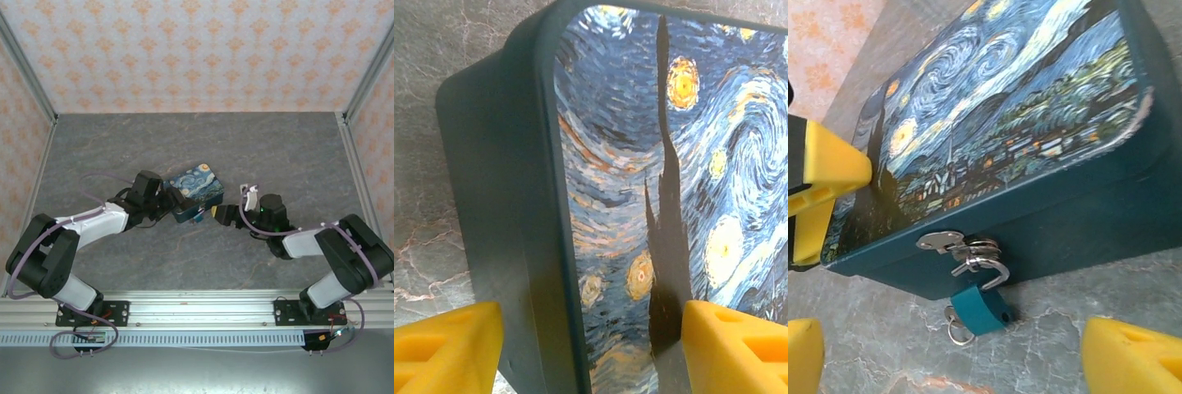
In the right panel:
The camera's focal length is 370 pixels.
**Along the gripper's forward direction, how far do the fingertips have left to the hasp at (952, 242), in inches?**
Approx. 2.1 inches.

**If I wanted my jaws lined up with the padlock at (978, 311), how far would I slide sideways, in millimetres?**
12 millimetres to the right.

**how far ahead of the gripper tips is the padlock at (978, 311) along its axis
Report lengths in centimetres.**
Approx. 6.4 centimetres.

